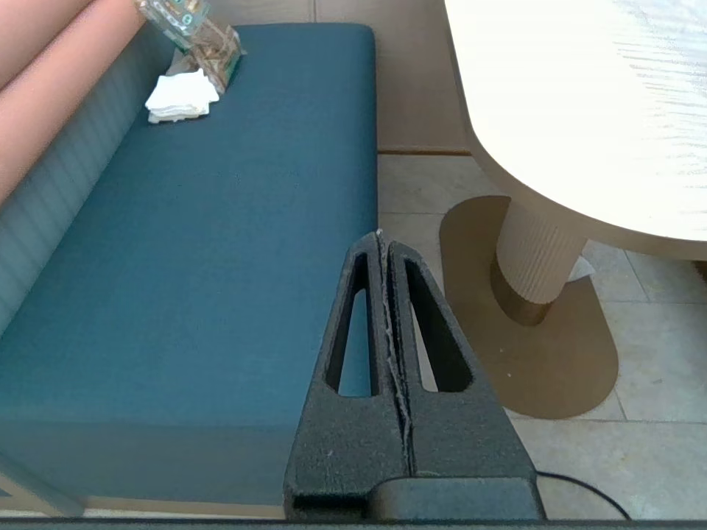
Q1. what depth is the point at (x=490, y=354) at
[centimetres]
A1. 115.8 cm

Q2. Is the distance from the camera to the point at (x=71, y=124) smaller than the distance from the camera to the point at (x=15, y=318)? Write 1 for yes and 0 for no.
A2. 0

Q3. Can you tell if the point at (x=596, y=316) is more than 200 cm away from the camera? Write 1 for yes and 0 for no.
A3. 0

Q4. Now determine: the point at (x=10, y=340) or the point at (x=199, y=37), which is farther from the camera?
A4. The point at (x=199, y=37)

